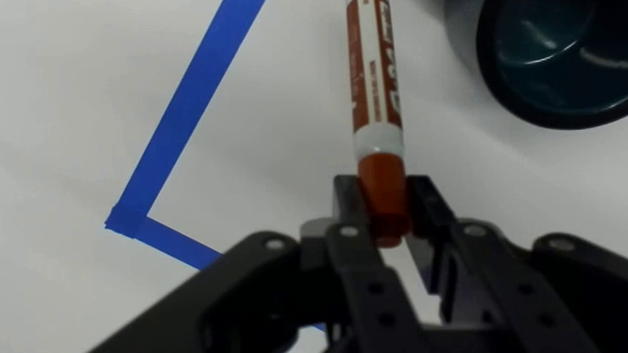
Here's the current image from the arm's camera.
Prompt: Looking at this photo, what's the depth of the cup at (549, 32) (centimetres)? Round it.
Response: The depth is 31 centimetres.

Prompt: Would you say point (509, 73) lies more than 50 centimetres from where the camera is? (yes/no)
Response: no

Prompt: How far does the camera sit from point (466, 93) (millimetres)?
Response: Roughly 347 millimetres.

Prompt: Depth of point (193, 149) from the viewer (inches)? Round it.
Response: Close to 14 inches.

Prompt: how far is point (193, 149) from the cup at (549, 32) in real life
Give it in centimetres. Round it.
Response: Looks like 24 centimetres.

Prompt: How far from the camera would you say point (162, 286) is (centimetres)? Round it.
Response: The camera is 42 centimetres from point (162, 286).

